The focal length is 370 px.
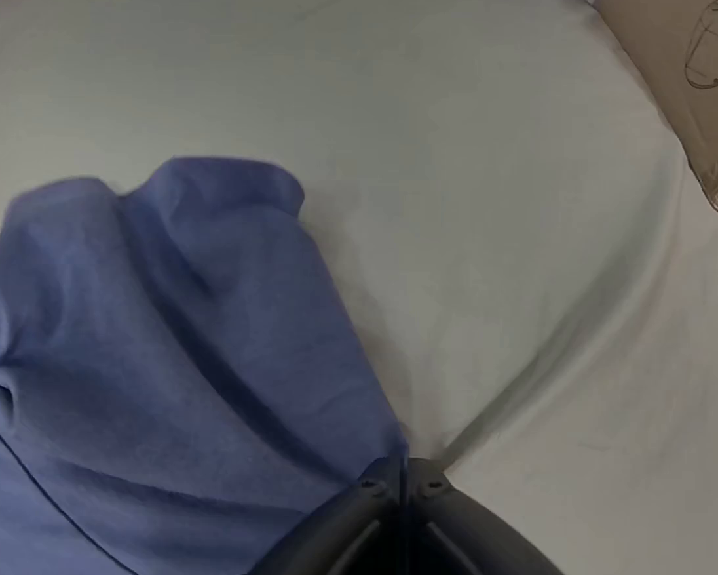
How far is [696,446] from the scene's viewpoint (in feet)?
0.394

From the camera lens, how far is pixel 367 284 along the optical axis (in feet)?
0.463

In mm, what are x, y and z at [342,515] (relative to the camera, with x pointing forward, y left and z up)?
(74, 5, -51)

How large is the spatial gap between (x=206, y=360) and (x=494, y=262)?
12.0 centimetres

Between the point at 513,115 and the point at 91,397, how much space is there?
10.42 inches

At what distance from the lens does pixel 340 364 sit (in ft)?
0.393

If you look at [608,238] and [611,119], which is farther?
[611,119]

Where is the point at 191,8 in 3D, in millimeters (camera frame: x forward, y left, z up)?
(247, 151, 241)

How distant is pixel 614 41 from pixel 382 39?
421 mm

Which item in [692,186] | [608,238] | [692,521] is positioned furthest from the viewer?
[692,186]

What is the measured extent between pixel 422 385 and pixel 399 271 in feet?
0.150

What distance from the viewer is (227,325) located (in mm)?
122

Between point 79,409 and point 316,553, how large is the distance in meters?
0.100

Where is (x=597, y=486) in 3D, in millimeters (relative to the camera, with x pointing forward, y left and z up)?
(110, -91, -77)

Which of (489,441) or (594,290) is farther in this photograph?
(594,290)

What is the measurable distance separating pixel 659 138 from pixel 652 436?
11.20 inches

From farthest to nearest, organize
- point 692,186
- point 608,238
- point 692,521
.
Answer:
point 692,186 → point 608,238 → point 692,521

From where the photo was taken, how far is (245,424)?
0.113 meters

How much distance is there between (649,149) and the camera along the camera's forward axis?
233 mm

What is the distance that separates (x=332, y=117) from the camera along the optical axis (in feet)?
0.605

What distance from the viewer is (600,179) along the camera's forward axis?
195 mm

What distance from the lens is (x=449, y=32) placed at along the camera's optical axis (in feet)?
0.858
